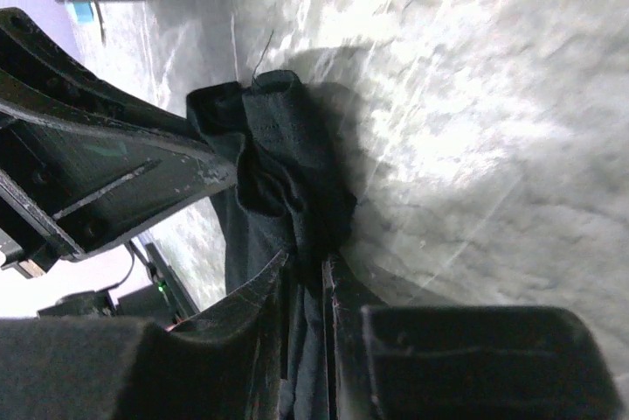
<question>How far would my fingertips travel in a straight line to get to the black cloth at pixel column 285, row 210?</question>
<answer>The fingertips are 2.1 cm from the black cloth at pixel column 285, row 210.</answer>
